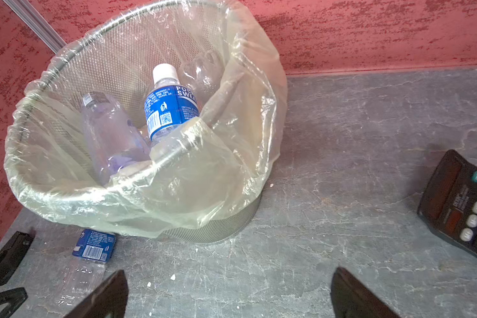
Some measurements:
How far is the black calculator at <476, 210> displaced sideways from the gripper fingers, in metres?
Probably 0.340 m right.
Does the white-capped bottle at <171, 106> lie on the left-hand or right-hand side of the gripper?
Left, I think.
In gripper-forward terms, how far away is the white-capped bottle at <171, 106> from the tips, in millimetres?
Close to 173 mm.
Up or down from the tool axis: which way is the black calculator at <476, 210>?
Move the gripper down.
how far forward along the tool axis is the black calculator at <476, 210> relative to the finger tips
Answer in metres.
0.175 m from the fingertips.
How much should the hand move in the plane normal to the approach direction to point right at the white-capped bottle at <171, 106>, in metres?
You'd move 0.062 m left and 0.032 m up.
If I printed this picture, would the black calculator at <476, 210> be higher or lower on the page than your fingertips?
The black calculator at <476, 210> is higher in the picture.
